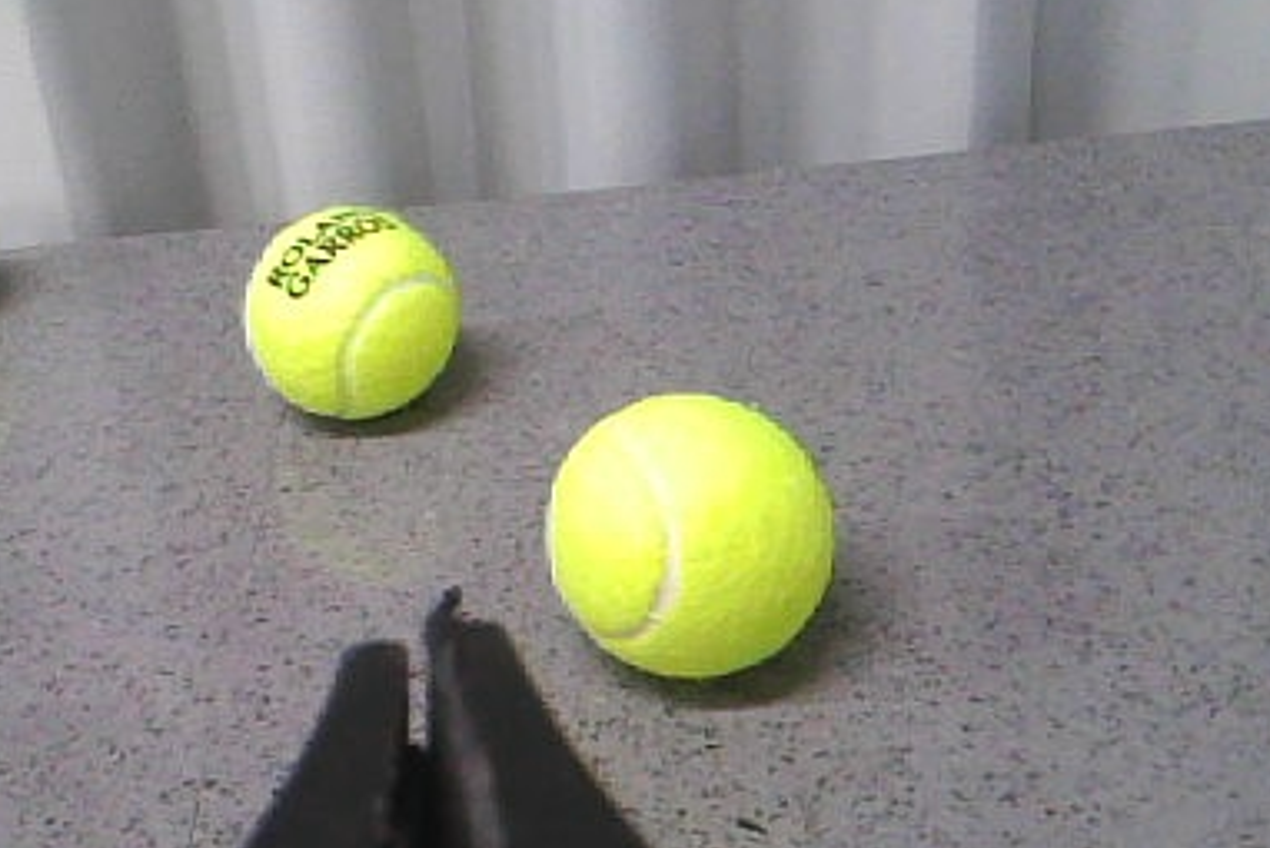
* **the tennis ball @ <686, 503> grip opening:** 66 millimeters.
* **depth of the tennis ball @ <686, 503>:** 365 millimeters.
